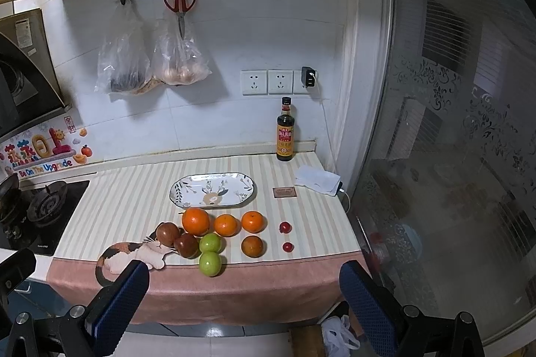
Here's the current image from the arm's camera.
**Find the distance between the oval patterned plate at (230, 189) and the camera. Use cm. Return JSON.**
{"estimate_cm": 76.8}

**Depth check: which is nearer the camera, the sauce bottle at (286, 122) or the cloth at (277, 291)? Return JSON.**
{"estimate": "cloth"}

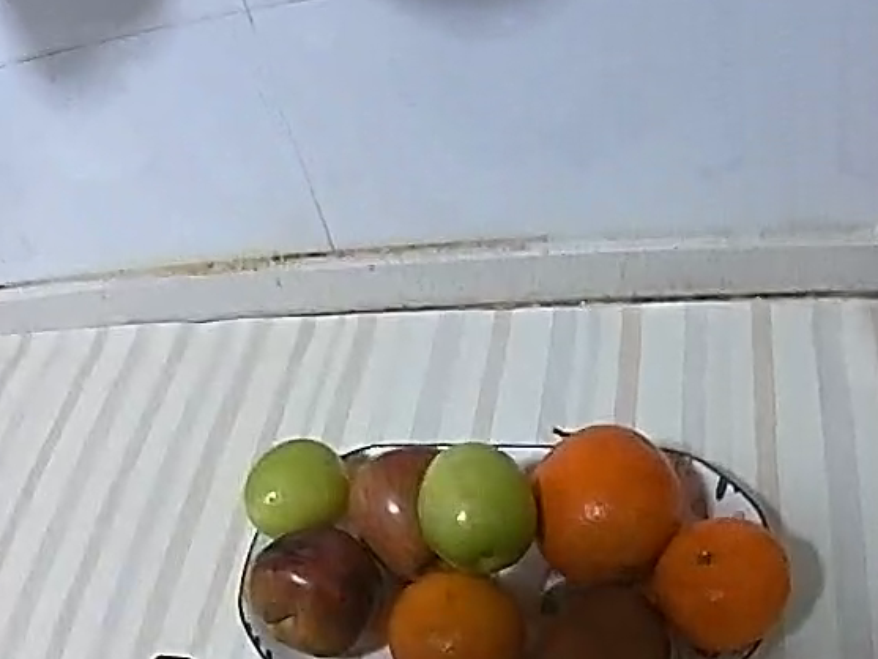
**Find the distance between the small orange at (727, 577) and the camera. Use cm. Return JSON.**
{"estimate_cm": 41.9}

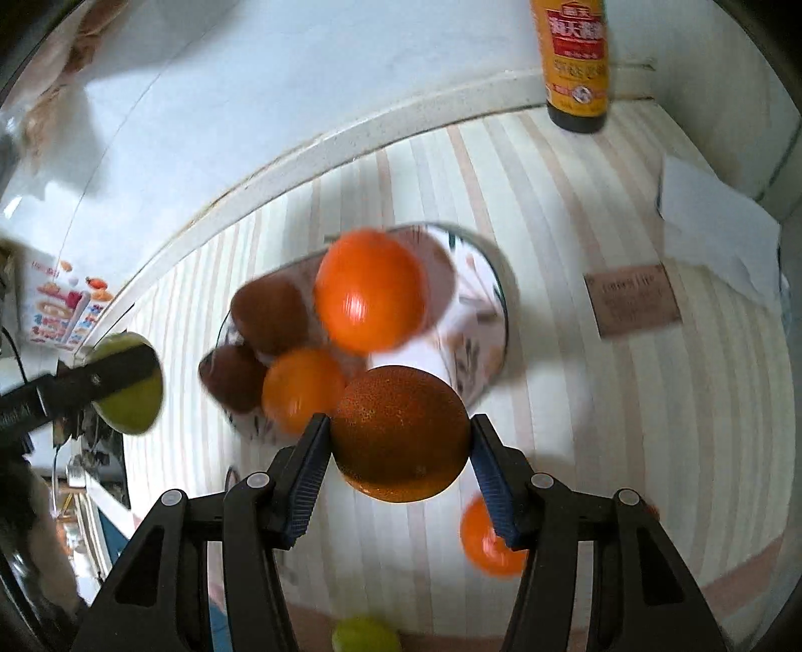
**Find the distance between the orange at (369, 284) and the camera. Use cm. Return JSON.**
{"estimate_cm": 16.9}

